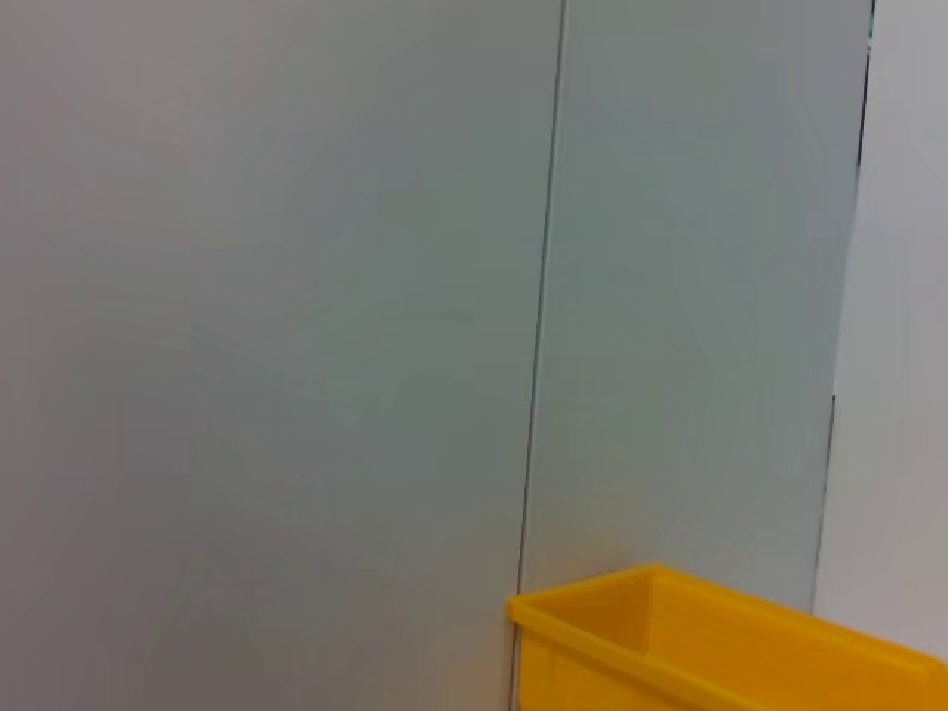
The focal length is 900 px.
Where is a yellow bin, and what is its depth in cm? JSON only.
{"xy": [713, 651], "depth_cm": 55.7}
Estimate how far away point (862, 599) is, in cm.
77.4
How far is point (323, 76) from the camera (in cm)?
38.4
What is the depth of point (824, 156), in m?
0.71
